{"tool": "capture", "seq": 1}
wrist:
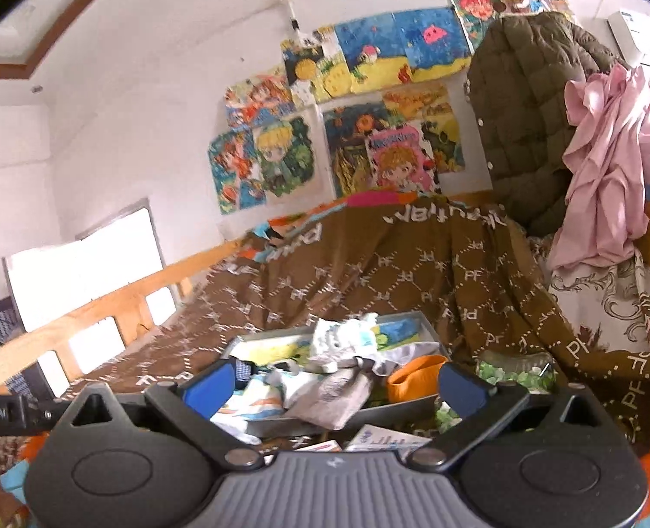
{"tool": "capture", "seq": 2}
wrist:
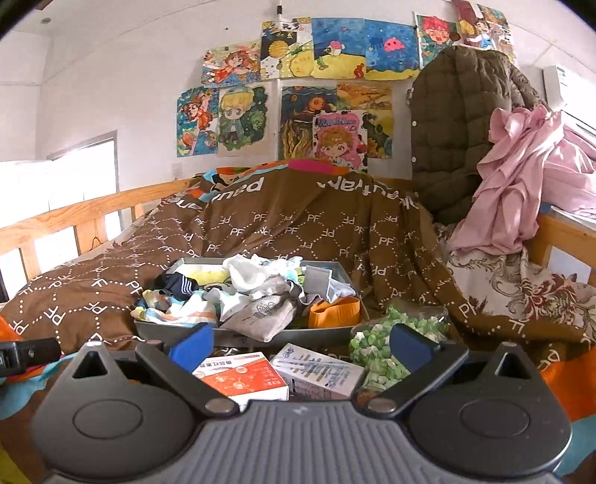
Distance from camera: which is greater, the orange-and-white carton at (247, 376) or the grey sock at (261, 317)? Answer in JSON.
{"estimate": "grey sock"}

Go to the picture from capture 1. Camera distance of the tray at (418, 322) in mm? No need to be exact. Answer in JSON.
{"estimate_mm": 551}

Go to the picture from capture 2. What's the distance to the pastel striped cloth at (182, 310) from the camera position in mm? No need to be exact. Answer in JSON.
{"estimate_mm": 380}

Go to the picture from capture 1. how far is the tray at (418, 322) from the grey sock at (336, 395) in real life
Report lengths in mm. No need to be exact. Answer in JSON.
{"estimate_mm": 265}

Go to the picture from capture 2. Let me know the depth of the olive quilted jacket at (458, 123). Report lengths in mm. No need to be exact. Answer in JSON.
{"estimate_mm": 702}

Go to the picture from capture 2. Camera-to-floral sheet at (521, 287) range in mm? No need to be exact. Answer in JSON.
{"estimate_mm": 352}

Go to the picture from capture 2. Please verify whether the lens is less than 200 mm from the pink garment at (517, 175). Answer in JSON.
{"estimate": false}

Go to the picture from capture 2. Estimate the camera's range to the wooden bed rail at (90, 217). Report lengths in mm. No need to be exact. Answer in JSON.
{"estimate_mm": 585}

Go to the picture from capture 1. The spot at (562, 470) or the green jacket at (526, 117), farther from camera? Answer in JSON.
{"estimate": "green jacket at (526, 117)"}

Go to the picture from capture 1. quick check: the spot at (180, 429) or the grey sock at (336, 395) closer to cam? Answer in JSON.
{"estimate": "spot at (180, 429)"}

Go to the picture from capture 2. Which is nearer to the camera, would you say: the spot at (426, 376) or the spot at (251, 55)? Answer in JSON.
{"estimate": "spot at (426, 376)"}

